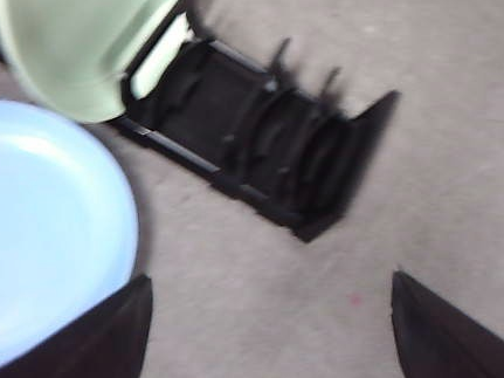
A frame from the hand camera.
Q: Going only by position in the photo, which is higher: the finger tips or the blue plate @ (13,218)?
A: the blue plate @ (13,218)
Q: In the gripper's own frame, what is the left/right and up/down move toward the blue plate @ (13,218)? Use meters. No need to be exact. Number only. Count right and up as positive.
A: -0.18, -0.10
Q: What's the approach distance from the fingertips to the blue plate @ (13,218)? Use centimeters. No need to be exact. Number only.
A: 23
